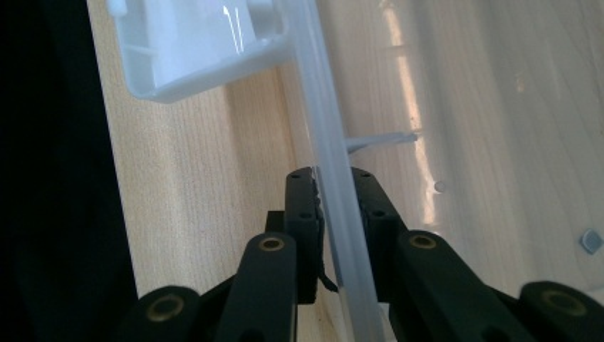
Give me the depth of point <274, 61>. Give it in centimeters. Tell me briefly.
Approximately 7.3cm.

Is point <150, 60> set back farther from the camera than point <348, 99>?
no

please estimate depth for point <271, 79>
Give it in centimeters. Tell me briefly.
Estimated at 15.5cm.

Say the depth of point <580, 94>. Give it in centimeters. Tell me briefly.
17.1cm.

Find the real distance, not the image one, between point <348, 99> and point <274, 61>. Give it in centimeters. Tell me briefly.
About 9.1cm, straight-line.

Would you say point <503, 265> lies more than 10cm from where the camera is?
yes

